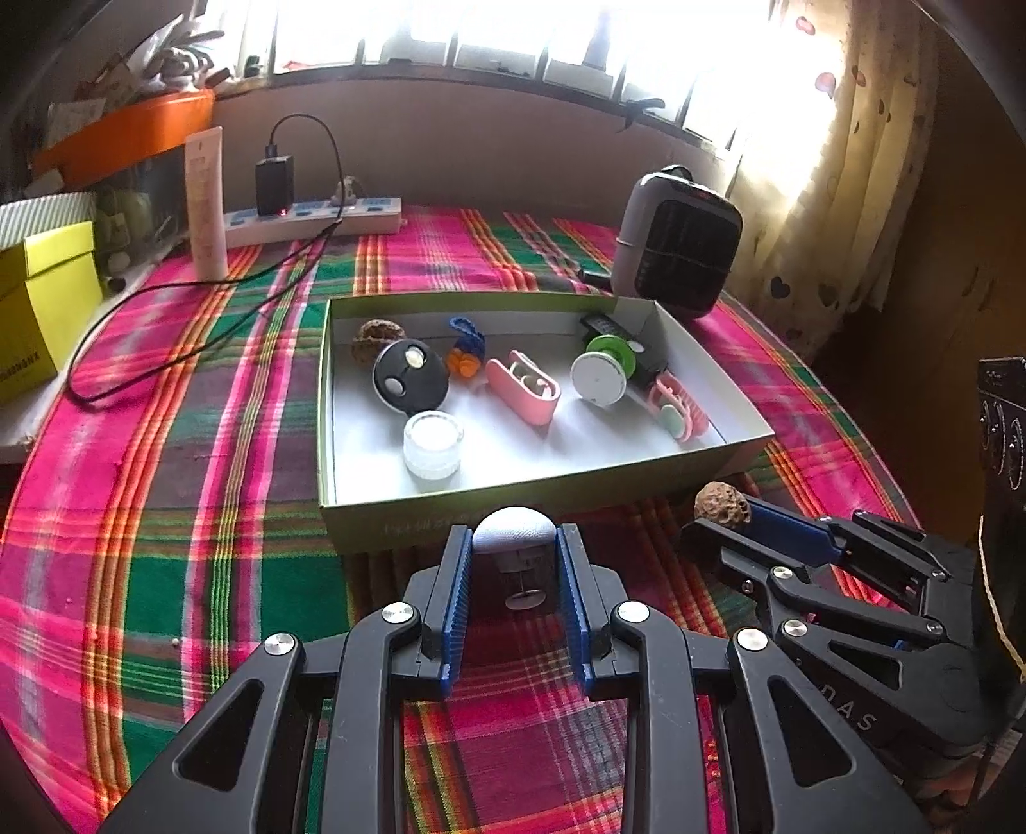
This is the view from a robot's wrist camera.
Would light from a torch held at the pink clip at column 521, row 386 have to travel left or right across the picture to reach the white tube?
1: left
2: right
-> 1
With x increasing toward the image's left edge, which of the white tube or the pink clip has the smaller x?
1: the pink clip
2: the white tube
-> 1
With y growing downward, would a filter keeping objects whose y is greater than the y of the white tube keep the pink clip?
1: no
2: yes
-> 2
